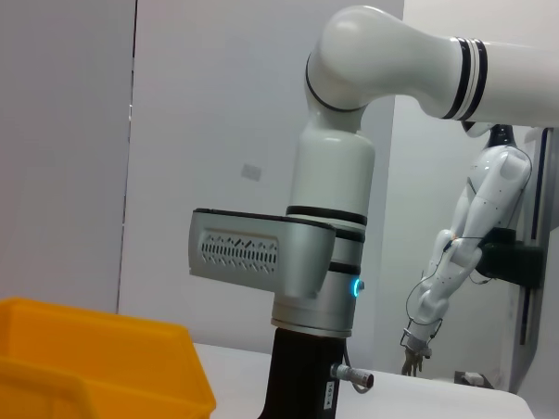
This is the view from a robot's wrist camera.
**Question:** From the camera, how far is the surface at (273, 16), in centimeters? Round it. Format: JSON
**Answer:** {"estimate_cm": 85}

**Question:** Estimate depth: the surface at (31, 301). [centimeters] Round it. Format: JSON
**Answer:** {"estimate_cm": 54}

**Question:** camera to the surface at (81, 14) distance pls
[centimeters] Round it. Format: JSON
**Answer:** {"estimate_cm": 76}

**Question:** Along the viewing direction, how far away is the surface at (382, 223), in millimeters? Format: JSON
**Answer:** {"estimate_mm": 835}

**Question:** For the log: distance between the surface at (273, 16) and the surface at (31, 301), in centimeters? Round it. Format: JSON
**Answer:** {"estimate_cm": 53}

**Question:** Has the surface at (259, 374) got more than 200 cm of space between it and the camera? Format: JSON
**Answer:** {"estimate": false}

